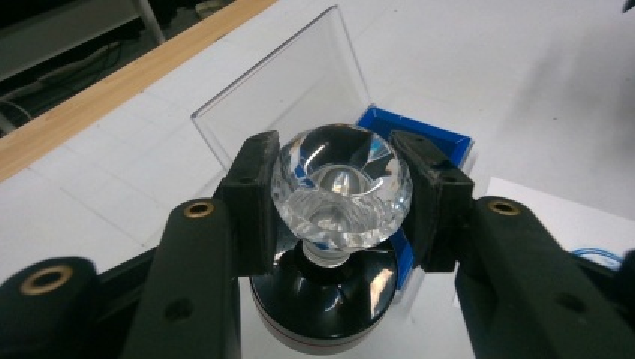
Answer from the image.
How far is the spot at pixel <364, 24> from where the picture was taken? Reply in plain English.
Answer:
The spot at pixel <364, 24> sits about 40.2 centimeters away.
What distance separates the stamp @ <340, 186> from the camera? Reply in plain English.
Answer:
The camera is 9.0 centimeters from the stamp @ <340, 186>.
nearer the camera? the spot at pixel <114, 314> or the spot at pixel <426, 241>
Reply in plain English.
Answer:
The spot at pixel <114, 314> sits closer.
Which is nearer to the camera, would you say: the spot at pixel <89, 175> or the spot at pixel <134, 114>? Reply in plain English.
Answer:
It looks like the spot at pixel <89, 175> is nearer.
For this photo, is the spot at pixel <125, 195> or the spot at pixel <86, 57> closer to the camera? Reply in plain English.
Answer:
The spot at pixel <125, 195> is closest.
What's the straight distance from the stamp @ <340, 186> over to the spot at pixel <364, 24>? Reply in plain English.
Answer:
I'd say 37.1 centimeters.
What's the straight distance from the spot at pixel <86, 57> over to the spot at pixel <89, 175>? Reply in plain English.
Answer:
Roughly 165.1 centimeters.
